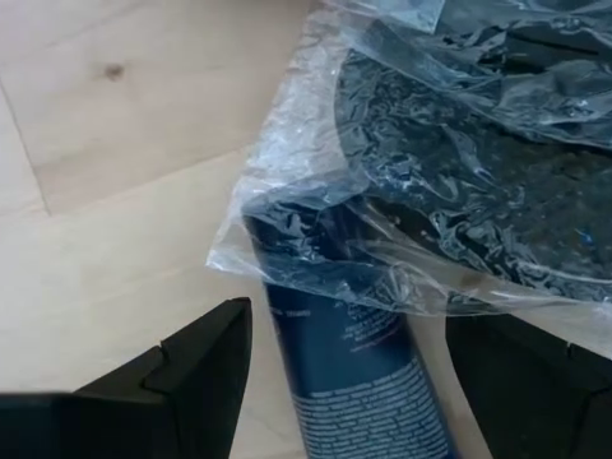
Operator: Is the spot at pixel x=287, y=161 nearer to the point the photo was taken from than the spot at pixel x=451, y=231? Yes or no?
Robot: No
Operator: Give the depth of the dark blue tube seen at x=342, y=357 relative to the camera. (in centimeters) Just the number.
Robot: 9.5
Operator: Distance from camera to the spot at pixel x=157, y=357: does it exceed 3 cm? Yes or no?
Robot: Yes
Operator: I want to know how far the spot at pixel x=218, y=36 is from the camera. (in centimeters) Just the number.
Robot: 11.4
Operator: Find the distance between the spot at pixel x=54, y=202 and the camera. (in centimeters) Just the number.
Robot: 12.5
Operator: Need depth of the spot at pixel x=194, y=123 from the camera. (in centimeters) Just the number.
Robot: 11.8
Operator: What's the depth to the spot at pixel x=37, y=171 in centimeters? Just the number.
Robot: 12.5
